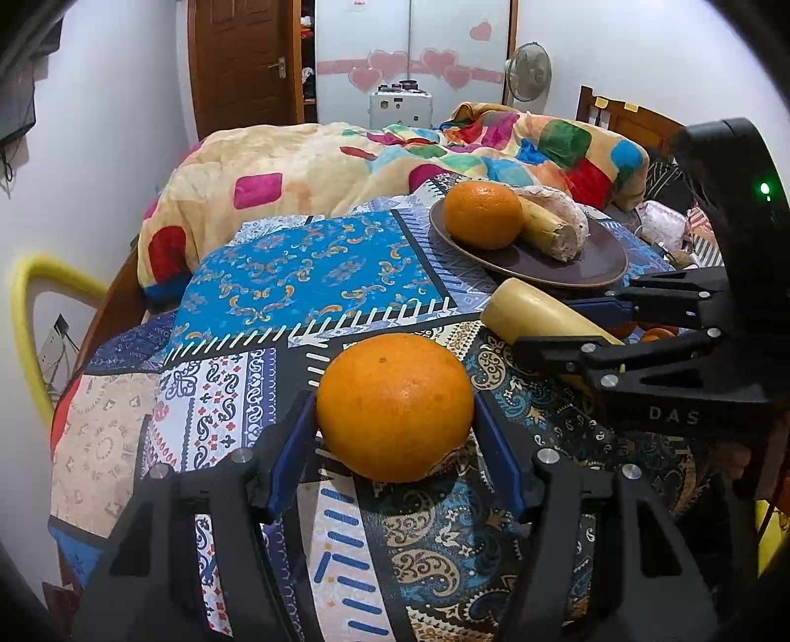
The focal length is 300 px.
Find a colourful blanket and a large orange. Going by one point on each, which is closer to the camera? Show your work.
Colourful blanket: pixel (264, 170), depth ~ 49.2 cm
Large orange: pixel (396, 400), depth ~ 9.6 cm
Compare the depths: 9.6 < 49.2
Closer to the camera: large orange
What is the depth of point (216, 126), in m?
1.83
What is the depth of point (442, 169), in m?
0.46
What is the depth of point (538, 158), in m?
0.65
